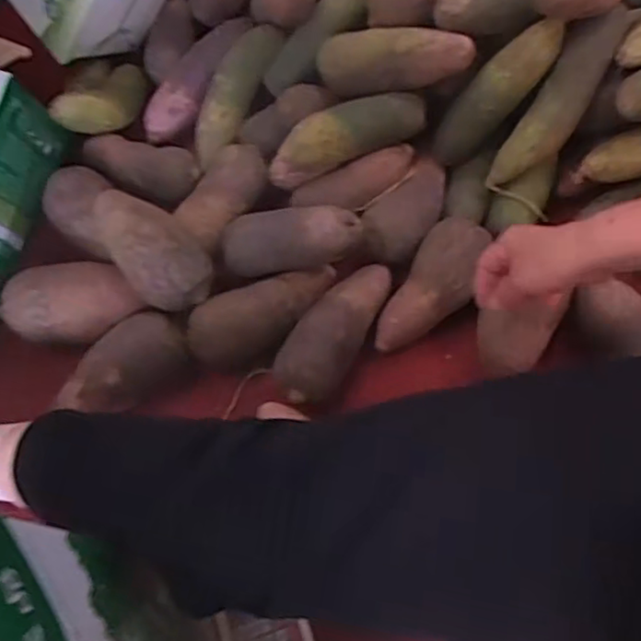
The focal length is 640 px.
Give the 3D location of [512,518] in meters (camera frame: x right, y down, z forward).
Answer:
(0.109, 0.113, 0.363)

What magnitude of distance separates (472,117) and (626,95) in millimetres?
159

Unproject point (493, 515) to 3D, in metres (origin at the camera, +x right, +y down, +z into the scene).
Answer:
(0.099, 0.111, 0.366)

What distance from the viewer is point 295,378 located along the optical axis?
2.119 ft

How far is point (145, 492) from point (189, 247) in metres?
0.34

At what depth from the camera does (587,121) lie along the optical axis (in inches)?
28.95

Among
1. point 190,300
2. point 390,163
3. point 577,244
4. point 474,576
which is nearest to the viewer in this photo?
point 474,576

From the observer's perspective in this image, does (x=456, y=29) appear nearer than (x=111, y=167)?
Yes

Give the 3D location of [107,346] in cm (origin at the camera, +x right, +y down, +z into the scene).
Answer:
(-22.2, 2.7, 66.4)

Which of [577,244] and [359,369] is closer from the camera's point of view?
[577,244]

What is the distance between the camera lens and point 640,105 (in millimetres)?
672

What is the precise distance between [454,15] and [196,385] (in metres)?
0.49

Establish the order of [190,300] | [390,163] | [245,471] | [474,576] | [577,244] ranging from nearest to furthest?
[474,576]
[245,471]
[577,244]
[190,300]
[390,163]

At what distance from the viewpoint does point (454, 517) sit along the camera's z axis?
369 mm

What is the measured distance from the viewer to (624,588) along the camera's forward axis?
337mm

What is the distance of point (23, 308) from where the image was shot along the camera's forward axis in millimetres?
678

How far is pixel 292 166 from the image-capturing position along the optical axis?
75.0 cm

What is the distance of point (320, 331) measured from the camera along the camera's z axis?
0.66 meters

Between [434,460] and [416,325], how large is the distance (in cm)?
33.3

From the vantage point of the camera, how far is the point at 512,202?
73.8cm

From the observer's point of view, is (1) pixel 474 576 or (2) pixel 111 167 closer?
(1) pixel 474 576

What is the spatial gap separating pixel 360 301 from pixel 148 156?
321mm

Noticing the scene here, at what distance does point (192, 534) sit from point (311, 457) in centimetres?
8.8
